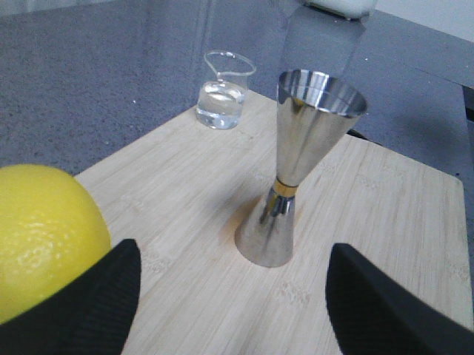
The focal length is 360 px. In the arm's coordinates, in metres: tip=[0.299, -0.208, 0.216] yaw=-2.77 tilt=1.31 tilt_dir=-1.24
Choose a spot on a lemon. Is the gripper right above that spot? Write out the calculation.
Lemon: at (41, 237)
Where the gripper would land: below the picture
Gap right in the picture ~ -0.075 m
Gap up in the picture ~ 0.028 m
Picture right, in the arm's axes = (cos(yaw), sin(yaw)) = (cos(-2.77), sin(-2.77)) = (-0.932, -0.363)
Picture up, in the arm's axes = (-sin(yaw), cos(yaw)) = (0.363, -0.932)
Move = gap right * picture right + gap up * picture up = -0.075 * (-0.932, -0.363) + 0.028 * (0.363, -0.932) = (0.080, 0.001) m
Goal = tip + move = (0.299, -0.208) + (0.080, 0.001) = (0.379, -0.207) m
Length of the move = sqrt(0.080**2 + 0.001**2) = 0.080 m
Lined up (within 0.02 m)? 0.080 >= 0.02, so no
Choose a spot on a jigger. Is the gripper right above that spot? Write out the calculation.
Jigger: at (296, 166)
Where the gripper would land: below the picture
Gap right in the picture ~ 0.037 m
Gap up in the picture ~ 0.086 m
Picture right, in the arm's axes = (cos(yaw), sin(yaw)) = (cos(-2.77), sin(-2.77)) = (-0.932, -0.363)
Picture up, in the arm's axes = (-sin(yaw), cos(yaw)) = (0.363, -0.932)
Move = gap right * picture right + gap up * picture up = 0.037 * (-0.932, -0.363) + 0.086 * (0.363, -0.932) = (-0.003, -0.094) m
Goal = tip + move = (0.299, -0.208) + (-0.003, -0.094) = (0.296, -0.302) m
Length of the move = sqrt((-0.003)**2 + (-0.094)**2) = 0.094 m
Lined up (within 0.02 m)? 0.094 >= 0.02, so no
